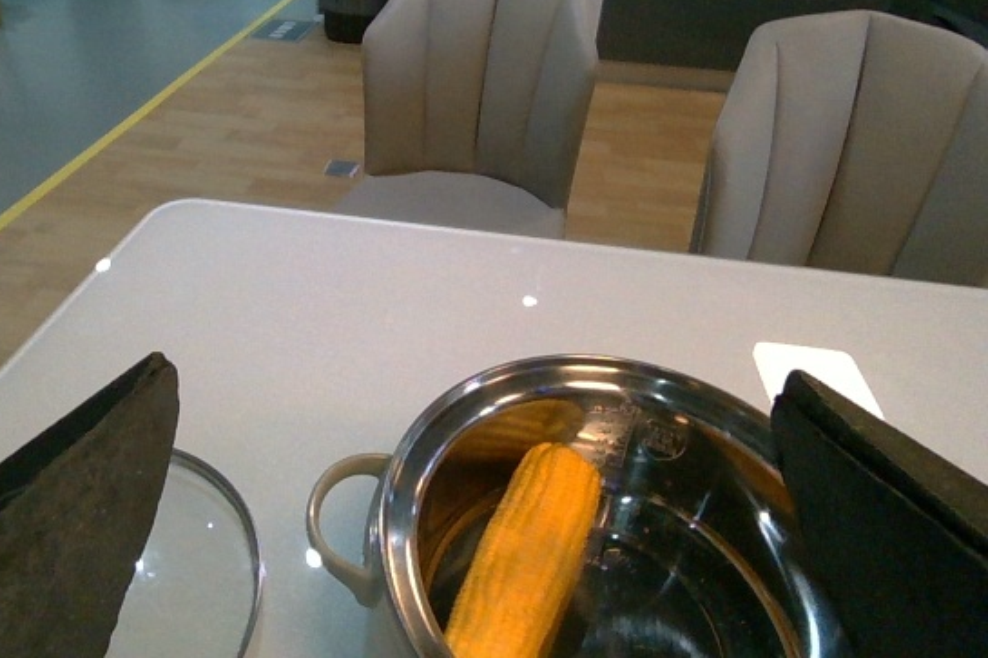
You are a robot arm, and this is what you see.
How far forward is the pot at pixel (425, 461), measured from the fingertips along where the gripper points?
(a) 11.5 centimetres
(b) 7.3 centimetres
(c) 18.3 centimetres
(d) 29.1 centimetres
(c) 18.3 centimetres
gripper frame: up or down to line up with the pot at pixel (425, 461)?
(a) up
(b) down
(b) down
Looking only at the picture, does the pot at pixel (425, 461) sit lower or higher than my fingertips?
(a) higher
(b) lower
(b) lower
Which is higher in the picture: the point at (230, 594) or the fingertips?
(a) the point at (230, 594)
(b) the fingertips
(b) the fingertips
